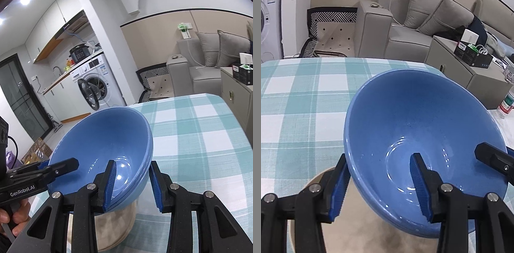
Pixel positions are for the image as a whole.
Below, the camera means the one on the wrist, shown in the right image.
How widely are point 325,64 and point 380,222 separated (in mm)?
448

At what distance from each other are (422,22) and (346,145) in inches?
62.03

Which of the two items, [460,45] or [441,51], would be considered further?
[441,51]

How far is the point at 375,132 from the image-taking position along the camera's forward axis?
0.529 feet

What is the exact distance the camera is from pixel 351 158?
9.6 cm

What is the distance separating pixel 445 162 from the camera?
0.625ft

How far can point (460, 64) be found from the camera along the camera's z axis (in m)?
0.644

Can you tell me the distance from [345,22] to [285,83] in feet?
4.814

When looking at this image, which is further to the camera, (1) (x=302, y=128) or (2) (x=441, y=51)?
(2) (x=441, y=51)

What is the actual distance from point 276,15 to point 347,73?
1.031 meters

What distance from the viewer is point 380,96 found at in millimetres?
158

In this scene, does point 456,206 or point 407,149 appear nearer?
point 456,206

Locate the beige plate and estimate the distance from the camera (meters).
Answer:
(357, 242), 0.168 meters

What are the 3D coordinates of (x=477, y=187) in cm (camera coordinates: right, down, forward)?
(9.7, 6.7, 14.3)

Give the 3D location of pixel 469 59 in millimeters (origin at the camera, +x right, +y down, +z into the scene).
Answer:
(361, -285, 586)

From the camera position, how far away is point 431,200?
0.248 feet

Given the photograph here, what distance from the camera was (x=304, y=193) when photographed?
7.2cm

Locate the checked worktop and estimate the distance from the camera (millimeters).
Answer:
[278,104], 302 millimeters

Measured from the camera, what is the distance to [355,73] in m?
0.441
